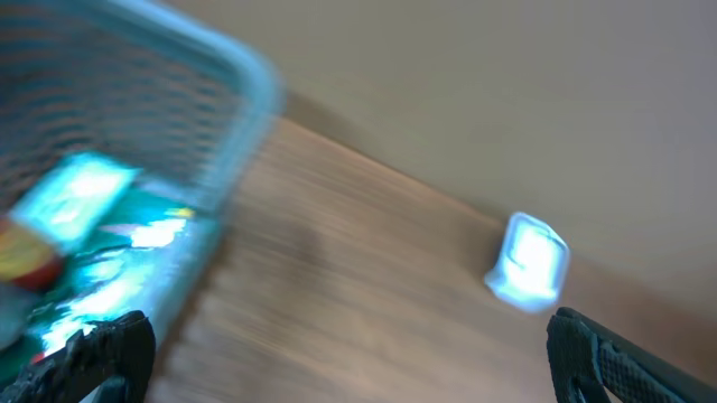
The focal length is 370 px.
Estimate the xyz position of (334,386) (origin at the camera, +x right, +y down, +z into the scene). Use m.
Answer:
(-0.033, 0.244, 0.479)

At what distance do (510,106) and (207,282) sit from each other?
497mm

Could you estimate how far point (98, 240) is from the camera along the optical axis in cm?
43.0

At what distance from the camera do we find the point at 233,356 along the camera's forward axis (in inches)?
18.20

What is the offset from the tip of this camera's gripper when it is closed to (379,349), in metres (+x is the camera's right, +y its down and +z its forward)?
(0.030, 0.178, 0.426)

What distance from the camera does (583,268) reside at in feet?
2.36

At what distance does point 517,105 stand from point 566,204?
23.5cm

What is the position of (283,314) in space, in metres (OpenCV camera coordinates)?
(-0.105, 0.156, 0.507)

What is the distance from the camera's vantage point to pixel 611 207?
2.036ft

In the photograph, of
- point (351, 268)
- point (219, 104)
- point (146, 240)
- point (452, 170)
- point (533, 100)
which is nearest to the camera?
point (219, 104)

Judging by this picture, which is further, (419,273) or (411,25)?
(419,273)

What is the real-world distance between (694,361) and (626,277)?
0.18 m

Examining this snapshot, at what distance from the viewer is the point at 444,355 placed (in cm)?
54.5

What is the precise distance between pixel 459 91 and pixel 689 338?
0.68 m

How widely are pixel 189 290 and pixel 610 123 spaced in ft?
2.03

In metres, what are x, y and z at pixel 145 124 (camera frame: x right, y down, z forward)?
(-0.251, -0.091, 0.424)

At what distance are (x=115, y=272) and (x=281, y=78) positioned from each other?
15.06 inches

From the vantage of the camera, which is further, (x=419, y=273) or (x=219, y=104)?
(x=419, y=273)

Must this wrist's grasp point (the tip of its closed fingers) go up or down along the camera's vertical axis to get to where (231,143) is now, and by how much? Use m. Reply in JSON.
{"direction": "up", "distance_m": 0.080}

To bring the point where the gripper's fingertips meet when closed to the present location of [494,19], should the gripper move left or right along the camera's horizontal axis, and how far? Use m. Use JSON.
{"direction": "right", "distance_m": 0.166}

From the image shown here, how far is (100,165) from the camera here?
0.47m

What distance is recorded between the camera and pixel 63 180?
1.462 feet

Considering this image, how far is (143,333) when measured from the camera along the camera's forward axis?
82 mm

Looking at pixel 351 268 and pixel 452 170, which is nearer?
pixel 351 268

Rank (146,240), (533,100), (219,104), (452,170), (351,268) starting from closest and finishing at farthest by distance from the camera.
(219,104), (146,240), (533,100), (351,268), (452,170)

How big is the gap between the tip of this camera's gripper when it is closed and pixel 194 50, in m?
0.33

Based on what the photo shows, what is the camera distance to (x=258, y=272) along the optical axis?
20.70 inches
